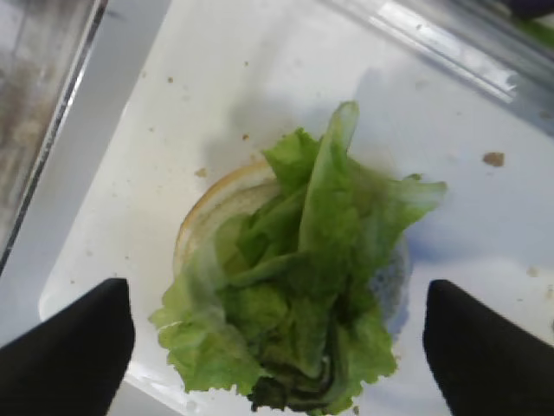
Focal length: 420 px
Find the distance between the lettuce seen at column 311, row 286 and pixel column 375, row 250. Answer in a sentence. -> In the real scene, the lettuce seen at column 311, row 286 and pixel column 375, row 250 are separated by 27 millimetres, point to point.
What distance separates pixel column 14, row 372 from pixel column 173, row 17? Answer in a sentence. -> Pixel column 14, row 372 and pixel column 173, row 17 sit about 124 millimetres from each other.
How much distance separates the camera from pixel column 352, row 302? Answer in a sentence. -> Along the camera's viewing axis, pixel column 352, row 302 is 139 millimetres out.
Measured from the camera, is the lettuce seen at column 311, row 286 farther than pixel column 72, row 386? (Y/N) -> Y
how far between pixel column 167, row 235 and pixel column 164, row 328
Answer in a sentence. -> The distance of pixel column 167, row 235 from pixel column 164, row 328 is about 39 millimetres.
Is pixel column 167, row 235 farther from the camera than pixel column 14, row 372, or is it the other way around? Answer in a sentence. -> As for pixel column 167, row 235 and pixel column 14, row 372, the farther away is pixel column 167, row 235.
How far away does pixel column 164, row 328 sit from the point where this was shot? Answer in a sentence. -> The range from the camera to pixel column 164, row 328 is 177 millimetres.
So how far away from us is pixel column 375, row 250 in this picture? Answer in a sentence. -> The camera sees pixel column 375, row 250 at a depth of 142 millimetres.
